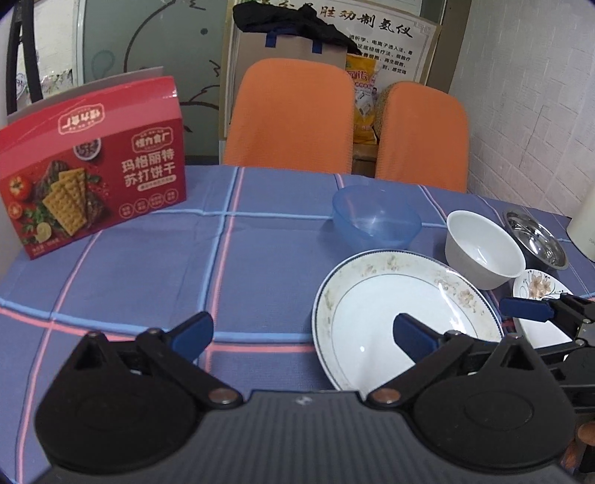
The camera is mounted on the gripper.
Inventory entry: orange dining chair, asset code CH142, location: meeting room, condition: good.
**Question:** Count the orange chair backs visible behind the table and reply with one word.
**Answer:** Two

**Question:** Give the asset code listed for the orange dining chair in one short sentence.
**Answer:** The asset code for the orange dining chair is CH142.

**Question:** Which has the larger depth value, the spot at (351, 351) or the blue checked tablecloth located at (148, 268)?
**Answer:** The blue checked tablecloth located at (148, 268) is more distant.

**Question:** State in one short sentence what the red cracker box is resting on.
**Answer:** The red cracker box is on the blue checked tablecloth.

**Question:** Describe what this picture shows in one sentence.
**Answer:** A black gripper reaches over a table with a blue checked cloth, where a red cracker box and several dishes are set out in front of orange chairs.

